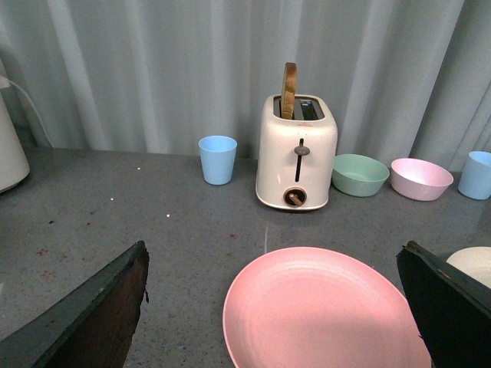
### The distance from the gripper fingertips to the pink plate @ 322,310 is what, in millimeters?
329

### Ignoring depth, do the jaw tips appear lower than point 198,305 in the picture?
no

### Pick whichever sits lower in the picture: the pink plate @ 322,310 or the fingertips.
the pink plate @ 322,310

